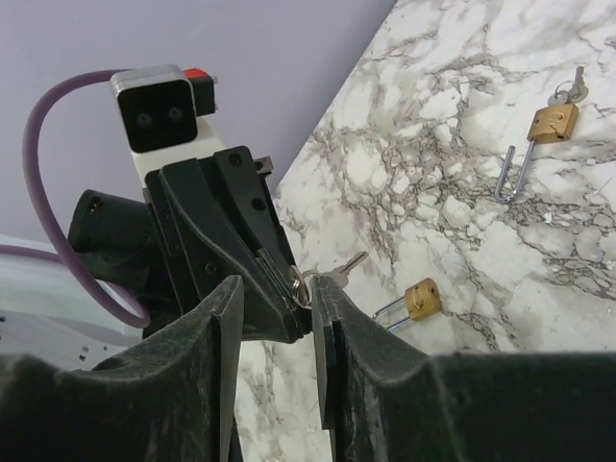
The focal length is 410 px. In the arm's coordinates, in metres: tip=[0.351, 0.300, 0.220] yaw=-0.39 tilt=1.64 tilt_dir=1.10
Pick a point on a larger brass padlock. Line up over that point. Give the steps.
Larger brass padlock: pixel (552, 124)
Spot straight below the gripper: (551, 414)
Gap right in the picture ≈ 0.098 m
Gap up in the picture ≈ 0.181 m
Picture right, in the arm's axes = (cos(yaw), sin(yaw)) = (cos(-0.39), sin(-0.39)) = (0.925, -0.380)
Picture up, in the arm's axes = (-sin(yaw), cos(yaw)) = (0.380, 0.925)
Move = gap right × picture right + gap up × picture up = 0.098 × (0.925, -0.380) + 0.181 × (0.380, 0.925) = (0.159, 0.130) m
Target = tip + move = (0.351, 0.300) + (0.159, 0.130) = (0.510, 0.430) m
Distance to move = √(0.159² + 0.130²) = 0.205 m
Lined up to begin with (within 0.02 m)? 0.205 ≥ 0.02, so no
